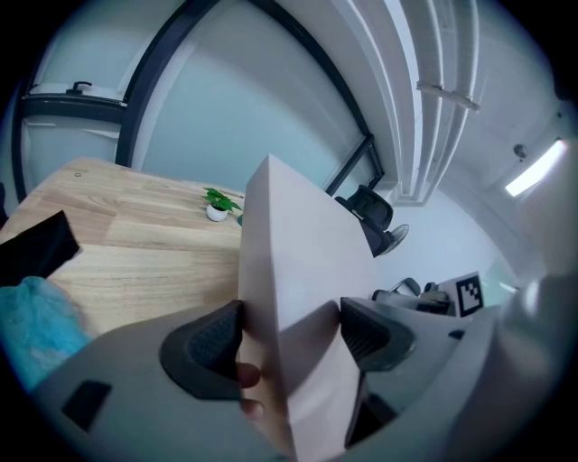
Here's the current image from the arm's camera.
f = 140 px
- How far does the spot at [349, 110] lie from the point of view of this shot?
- 0.916 metres from the camera.
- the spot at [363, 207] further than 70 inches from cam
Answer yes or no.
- no
